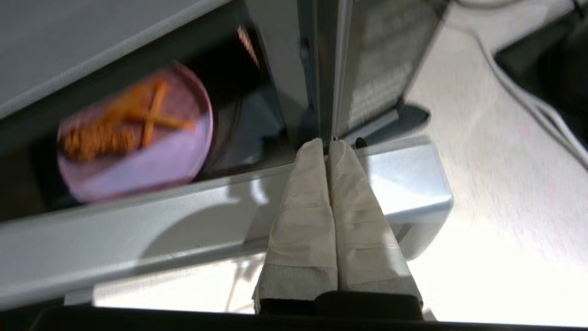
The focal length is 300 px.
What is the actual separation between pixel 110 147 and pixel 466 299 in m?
0.464

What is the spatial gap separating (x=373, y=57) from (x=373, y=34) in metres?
0.028

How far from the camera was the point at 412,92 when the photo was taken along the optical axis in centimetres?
40.2

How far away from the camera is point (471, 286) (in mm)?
338

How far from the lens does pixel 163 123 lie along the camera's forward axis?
1.259ft

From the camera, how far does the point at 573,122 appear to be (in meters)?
0.355

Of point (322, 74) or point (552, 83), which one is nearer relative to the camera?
point (322, 74)

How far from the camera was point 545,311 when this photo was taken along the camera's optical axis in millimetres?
328

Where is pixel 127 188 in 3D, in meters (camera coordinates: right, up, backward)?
(-0.205, -0.027, -0.368)

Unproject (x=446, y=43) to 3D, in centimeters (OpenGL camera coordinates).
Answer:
(21.5, 17.4, -41.7)

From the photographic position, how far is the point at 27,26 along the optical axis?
14.6cm

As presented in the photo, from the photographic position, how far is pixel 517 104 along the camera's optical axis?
382 mm

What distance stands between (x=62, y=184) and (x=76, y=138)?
2.45 inches

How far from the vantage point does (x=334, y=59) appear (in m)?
0.200

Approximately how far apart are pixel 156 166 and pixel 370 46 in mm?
294

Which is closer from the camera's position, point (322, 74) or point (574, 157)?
point (322, 74)

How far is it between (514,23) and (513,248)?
0.990ft

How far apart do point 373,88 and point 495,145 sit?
0.686 ft

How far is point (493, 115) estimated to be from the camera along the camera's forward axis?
0.382 m

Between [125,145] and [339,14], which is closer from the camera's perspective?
[339,14]

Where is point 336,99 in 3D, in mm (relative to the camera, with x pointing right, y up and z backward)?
(36, 56, -251)
